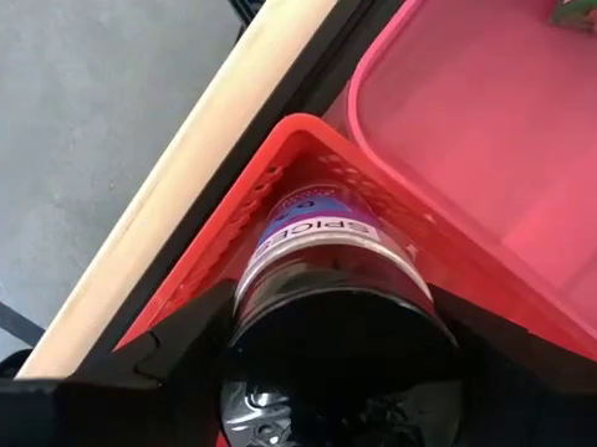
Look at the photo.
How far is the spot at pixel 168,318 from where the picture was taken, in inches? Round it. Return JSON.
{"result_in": 3}

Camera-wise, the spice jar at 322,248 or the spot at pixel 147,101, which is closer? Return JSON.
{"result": "spice jar at 322,248"}

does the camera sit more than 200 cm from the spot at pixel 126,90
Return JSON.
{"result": false}

